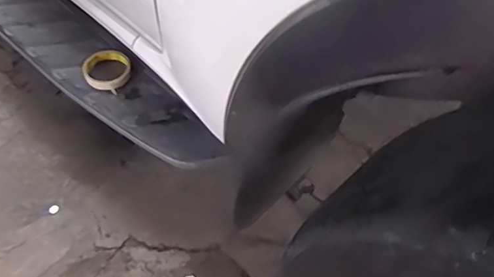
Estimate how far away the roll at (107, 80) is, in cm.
93.2
